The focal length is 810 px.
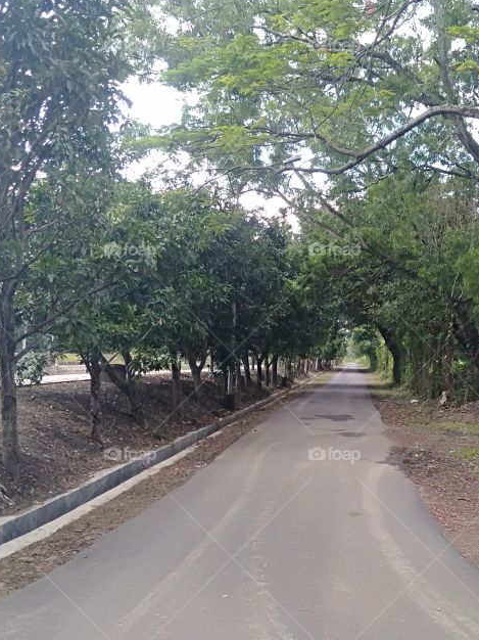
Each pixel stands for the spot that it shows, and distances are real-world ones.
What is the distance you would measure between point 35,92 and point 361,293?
2435 cm

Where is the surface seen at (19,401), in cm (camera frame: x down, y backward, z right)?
(156, -1555, -410)

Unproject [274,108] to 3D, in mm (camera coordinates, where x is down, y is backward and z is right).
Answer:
(-3579, -14202, 626)

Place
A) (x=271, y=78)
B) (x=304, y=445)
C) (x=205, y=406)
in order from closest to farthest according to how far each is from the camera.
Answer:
1. (x=271, y=78)
2. (x=304, y=445)
3. (x=205, y=406)

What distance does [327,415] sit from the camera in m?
25.2

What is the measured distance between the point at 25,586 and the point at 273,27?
32.8ft

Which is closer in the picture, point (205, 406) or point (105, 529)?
point (105, 529)

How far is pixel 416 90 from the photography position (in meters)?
15.5

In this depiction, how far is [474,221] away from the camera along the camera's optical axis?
890 inches

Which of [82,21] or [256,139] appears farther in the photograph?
[256,139]

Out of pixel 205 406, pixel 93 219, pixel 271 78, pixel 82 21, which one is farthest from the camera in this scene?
pixel 205 406

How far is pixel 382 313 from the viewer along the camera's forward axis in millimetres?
28805

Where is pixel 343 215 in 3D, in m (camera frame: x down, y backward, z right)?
(-3.30, -25.84, 3.34)

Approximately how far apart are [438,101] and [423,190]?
5.03m

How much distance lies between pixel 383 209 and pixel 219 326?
589 centimetres

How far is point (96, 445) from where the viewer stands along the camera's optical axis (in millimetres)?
14443

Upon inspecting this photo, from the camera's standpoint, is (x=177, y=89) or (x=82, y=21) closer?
(x=82, y=21)

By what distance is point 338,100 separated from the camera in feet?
50.1

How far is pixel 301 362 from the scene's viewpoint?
68320 mm

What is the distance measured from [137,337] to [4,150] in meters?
7.06

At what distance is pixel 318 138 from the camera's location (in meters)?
14.3

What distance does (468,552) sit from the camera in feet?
24.6

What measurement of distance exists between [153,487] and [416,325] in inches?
651
